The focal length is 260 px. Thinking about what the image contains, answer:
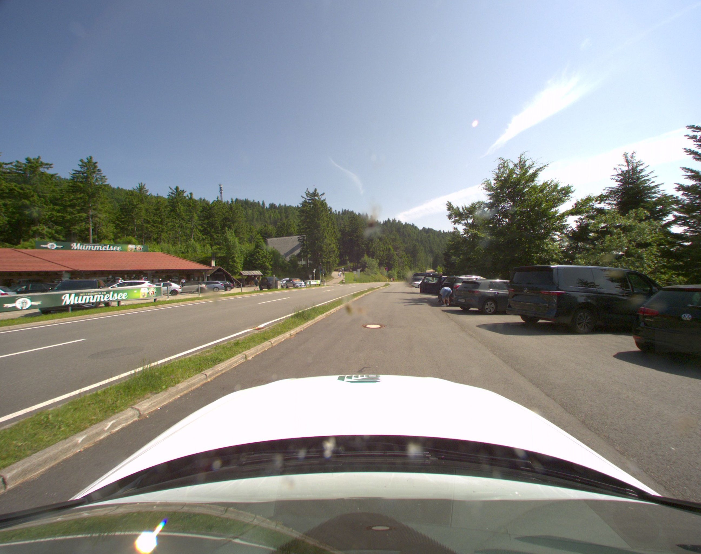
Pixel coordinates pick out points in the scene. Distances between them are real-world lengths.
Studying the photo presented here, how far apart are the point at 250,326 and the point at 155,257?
42512 mm

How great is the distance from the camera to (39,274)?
3063 centimetres

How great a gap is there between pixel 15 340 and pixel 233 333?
5.10m

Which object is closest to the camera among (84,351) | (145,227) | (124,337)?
(84,351)

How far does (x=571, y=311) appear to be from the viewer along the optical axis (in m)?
7.18

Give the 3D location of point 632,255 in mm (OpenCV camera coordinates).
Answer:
(14978, -1075, 14201)

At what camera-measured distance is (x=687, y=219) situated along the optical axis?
29.4ft

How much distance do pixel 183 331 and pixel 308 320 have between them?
3.47m

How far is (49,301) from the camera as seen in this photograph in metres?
9.42

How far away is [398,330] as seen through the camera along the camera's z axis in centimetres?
740

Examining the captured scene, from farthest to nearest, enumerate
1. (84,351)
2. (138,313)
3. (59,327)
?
(138,313) > (59,327) > (84,351)

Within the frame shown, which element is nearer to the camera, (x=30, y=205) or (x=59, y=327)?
(x=59, y=327)

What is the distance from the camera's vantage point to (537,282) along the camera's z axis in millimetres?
7746

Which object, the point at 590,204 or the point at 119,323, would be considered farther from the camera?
the point at 590,204

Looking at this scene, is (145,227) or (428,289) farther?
(145,227)

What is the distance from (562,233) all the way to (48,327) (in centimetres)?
2498

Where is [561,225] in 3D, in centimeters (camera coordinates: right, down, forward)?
(1234, -295, 1568)

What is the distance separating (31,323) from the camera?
8229mm

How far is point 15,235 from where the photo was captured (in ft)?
193

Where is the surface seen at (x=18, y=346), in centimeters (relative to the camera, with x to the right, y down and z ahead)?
(-728, 152, 567)

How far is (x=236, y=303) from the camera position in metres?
14.6

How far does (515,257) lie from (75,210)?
254ft

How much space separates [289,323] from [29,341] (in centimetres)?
599
